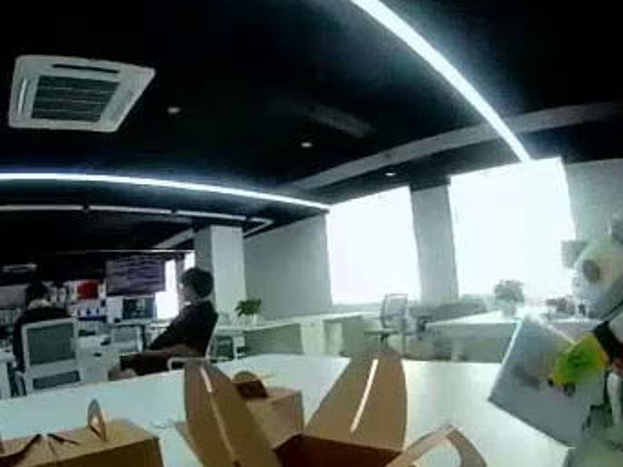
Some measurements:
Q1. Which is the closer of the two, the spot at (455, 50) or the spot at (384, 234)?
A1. The spot at (455, 50).

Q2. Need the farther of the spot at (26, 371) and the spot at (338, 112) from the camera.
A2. The spot at (338, 112).

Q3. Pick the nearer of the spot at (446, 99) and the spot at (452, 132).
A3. The spot at (446, 99).

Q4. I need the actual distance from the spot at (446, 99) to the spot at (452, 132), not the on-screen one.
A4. 0.73 m.

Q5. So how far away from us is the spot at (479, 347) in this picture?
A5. 2.28 m.

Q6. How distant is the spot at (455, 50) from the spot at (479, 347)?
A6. 2.15 m.

